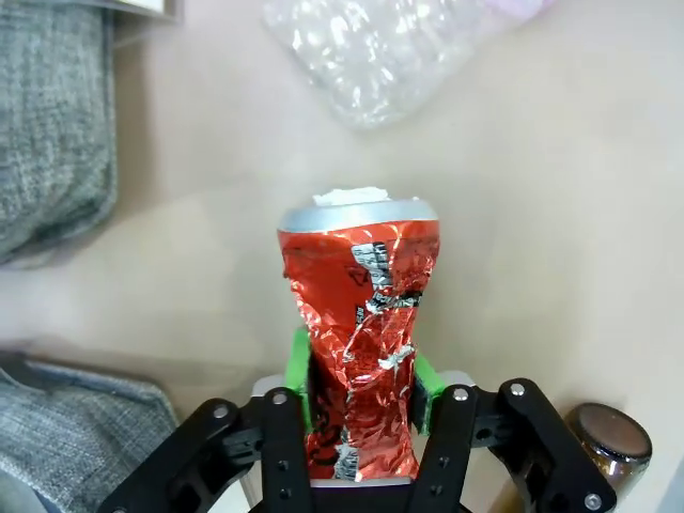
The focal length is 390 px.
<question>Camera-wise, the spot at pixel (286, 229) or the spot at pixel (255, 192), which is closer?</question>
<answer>the spot at pixel (286, 229)</answer>
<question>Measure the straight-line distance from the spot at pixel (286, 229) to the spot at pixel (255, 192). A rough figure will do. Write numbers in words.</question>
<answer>five centimetres</answer>
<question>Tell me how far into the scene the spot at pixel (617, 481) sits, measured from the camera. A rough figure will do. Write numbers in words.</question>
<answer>twelve centimetres</answer>
